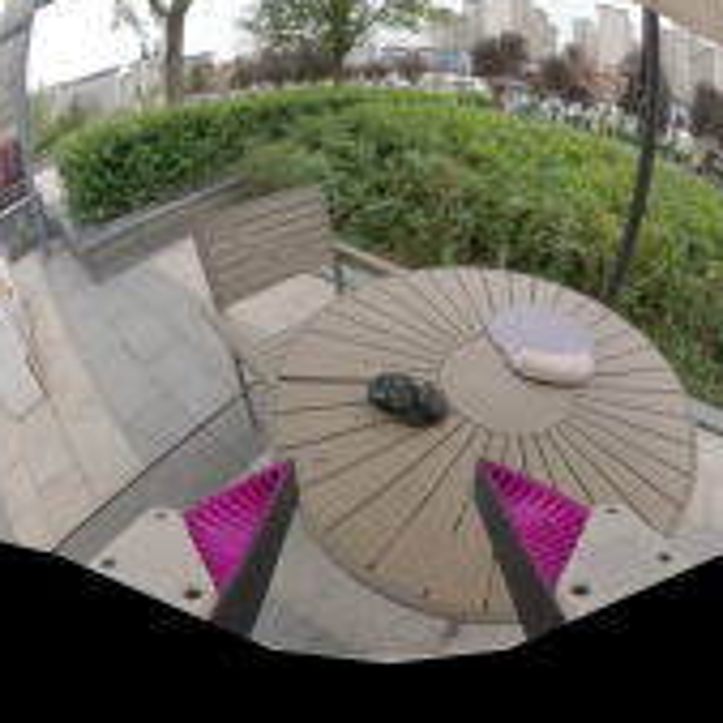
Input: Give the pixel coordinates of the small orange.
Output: no small orange visible
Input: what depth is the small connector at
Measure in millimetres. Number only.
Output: not visible
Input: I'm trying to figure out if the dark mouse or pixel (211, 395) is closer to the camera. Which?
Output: dark mouse
